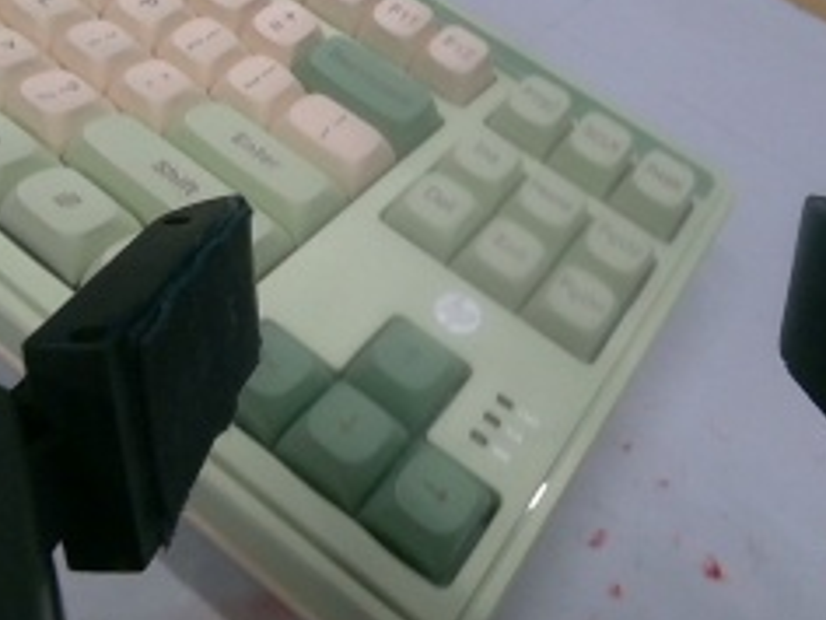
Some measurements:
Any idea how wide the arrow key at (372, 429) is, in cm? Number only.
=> 1.7
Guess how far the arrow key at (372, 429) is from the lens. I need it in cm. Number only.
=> 13.5
